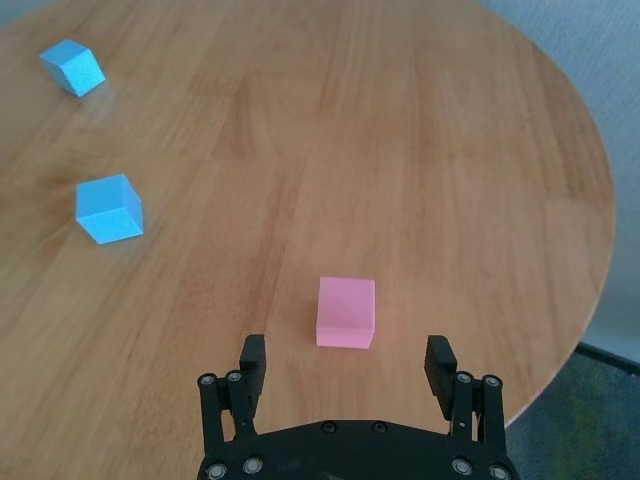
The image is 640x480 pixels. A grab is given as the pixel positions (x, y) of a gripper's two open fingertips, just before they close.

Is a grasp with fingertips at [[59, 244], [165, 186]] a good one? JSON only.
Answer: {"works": true}

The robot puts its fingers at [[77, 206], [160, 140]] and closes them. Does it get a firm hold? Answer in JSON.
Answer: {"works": false, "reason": "slips"}

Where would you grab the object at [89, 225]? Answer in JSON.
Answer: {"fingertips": [[77, 226], [156, 207]]}

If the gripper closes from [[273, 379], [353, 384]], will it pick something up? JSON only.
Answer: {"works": false, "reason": "misses"}

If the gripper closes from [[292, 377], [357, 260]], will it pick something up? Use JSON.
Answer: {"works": true}

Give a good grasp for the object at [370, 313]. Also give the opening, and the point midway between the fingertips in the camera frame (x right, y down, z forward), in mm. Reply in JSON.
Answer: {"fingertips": [[300, 315], [390, 323]], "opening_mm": 52, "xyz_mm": [14, 45, 230]}

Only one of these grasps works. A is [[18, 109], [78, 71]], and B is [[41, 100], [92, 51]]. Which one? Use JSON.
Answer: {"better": "B", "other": "finger_hits_object"}

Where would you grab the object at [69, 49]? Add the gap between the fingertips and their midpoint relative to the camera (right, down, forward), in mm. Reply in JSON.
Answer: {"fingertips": [[44, 93], [98, 56]], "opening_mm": 62, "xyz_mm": [-226, -153, 356]}

